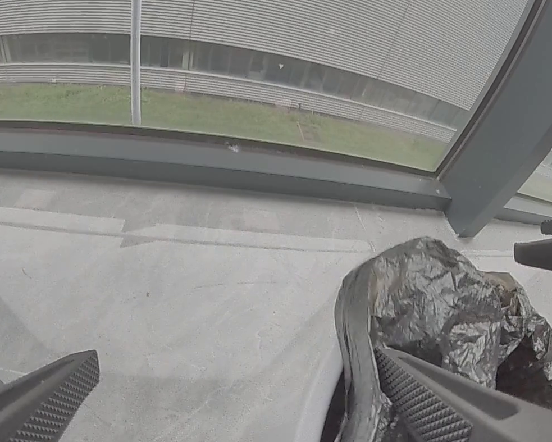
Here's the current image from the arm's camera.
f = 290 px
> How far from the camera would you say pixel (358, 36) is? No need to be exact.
Approximately 43cm.
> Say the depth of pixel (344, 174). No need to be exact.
Approximately 58cm.
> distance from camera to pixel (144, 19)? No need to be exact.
Approximately 35cm.
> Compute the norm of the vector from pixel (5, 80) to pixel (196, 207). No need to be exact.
Approximately 43cm.
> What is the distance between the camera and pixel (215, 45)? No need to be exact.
Approximately 40cm.
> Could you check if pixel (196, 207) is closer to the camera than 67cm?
Yep.
